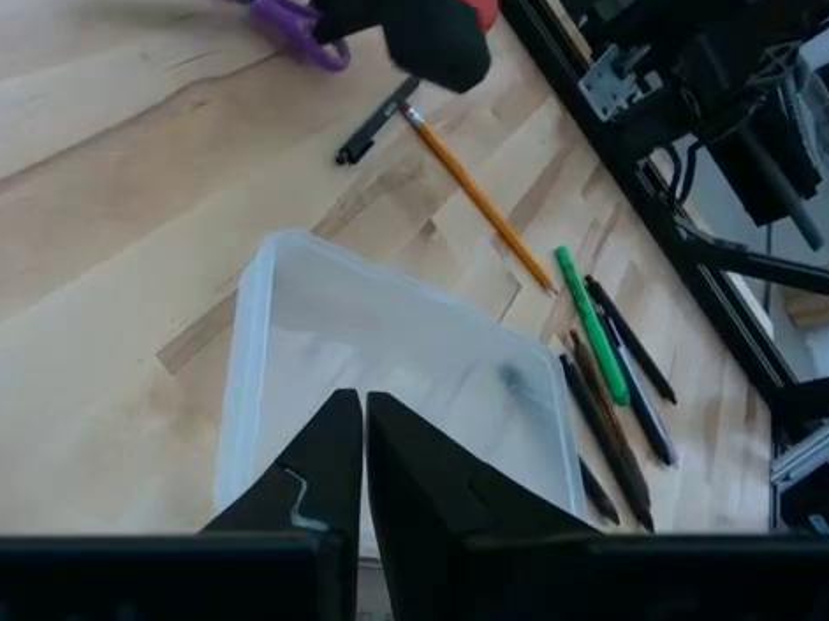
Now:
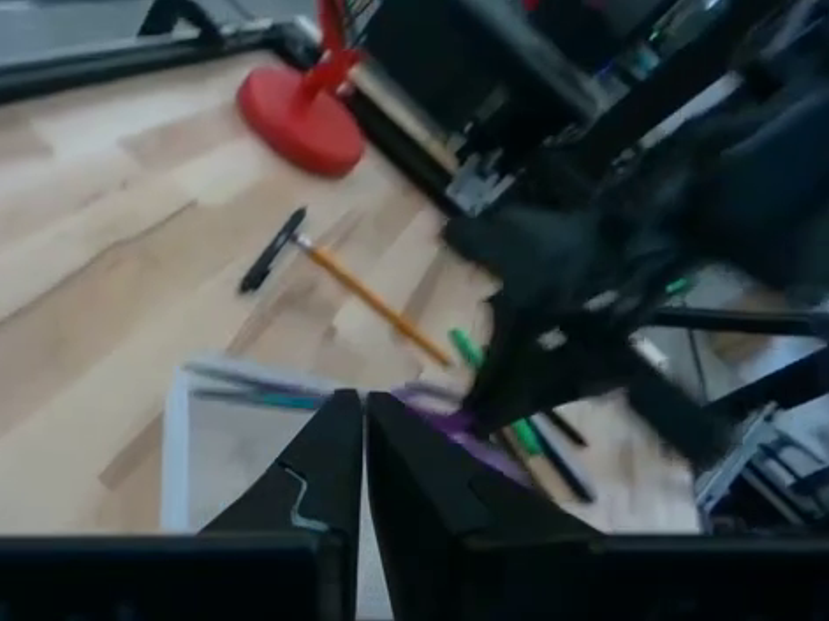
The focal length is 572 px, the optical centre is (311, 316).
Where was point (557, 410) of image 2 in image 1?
[649, 357]
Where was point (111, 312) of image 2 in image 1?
[190, 162]
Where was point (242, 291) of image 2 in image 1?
[338, 162]
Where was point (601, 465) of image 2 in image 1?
[684, 424]
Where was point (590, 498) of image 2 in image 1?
[669, 461]
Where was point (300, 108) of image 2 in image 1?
out of view
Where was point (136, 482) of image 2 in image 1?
[199, 367]
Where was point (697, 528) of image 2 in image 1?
[767, 507]
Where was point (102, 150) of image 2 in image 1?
out of view
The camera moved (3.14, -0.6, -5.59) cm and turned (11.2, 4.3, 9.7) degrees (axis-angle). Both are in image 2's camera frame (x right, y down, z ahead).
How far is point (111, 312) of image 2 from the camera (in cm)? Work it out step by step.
In image 1: (190, 162)
Lens distortion: small
Corrected for the turn = (190, 162) rotated by (-11.2, -4.3, -9.7) degrees = (134, 301)
Disparity in x = 134 − 111 = 23 px
Pixels from centre = 134 − 311 = -177 px
Depth = (focal length × move right − pixels from centre × move ahead) / disparity = (572 × 3.14 − (-177) × (-5.59)) / 23 = (1796.08 − 989.43) / 23 = 806.65 / 23 = 35.1 cm
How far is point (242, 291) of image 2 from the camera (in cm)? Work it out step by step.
In image 1: (338, 162)
Lens distortion: small
Corrected for the turn = (338, 162) rotated by (-11.2, -4.3, -9.7) degrees = (279, 278)
Disparity in x = 279 − 242 = 37 px
Pixels from centre = 279 − 311 = -32 px
Depth = (focal length × move right − pixels from centre × move ahead) / disparity = (572 × 3.14 − (-32) × (-5.59)) / 37 = (1796.08 − 178.88) / 37 = 1617.2 / 37 = 43.7 cm
